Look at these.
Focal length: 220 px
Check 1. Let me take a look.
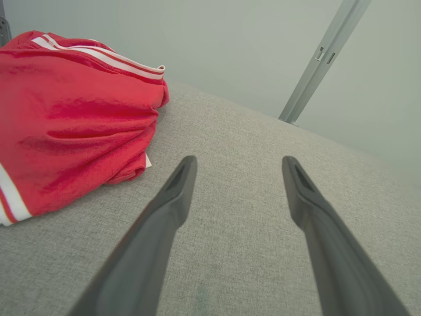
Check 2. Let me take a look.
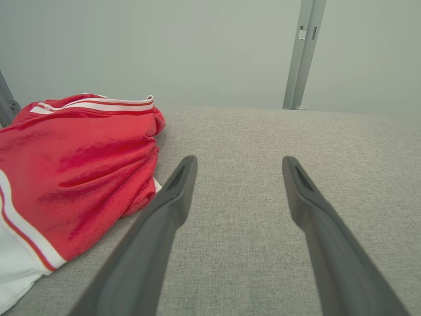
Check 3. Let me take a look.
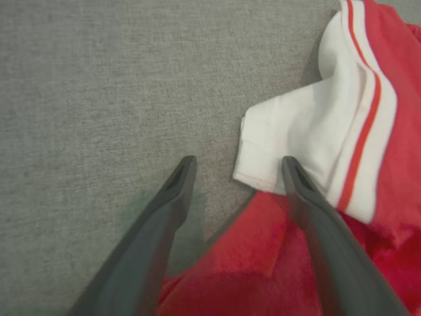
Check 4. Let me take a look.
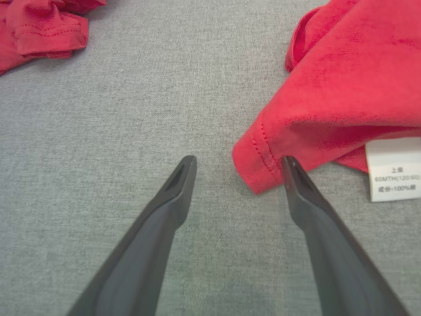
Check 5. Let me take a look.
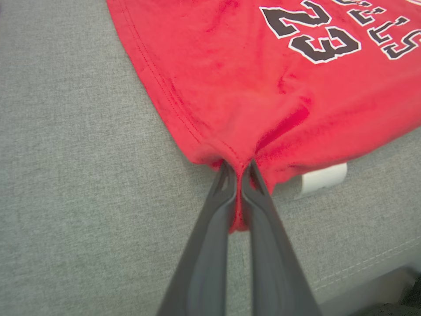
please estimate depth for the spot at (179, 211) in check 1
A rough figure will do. Approx. 3 in
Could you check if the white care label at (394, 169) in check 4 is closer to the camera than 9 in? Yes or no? Yes
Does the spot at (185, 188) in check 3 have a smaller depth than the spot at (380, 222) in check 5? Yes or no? Yes
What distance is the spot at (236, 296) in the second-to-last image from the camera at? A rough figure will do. Approx. 4 in
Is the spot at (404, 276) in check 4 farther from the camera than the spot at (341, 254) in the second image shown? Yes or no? Yes
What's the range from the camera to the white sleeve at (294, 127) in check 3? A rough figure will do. Approx. 4 in
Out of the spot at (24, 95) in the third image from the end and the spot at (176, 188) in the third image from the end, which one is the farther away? The spot at (24, 95) in the third image from the end
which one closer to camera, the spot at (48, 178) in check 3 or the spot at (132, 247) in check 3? The spot at (132, 247) in check 3
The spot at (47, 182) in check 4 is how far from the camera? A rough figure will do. Approx. 5 in
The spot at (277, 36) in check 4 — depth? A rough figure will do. Approx. 6 in
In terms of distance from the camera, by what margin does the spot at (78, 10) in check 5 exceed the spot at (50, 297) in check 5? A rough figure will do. Approx. 3 in
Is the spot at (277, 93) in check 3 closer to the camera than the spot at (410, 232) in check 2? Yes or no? Yes
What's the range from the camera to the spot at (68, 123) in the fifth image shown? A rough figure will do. Approx. 7 in
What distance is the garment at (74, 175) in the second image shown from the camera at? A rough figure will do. Approx. 8 in
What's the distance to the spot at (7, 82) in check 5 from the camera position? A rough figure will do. Approx. 7 in
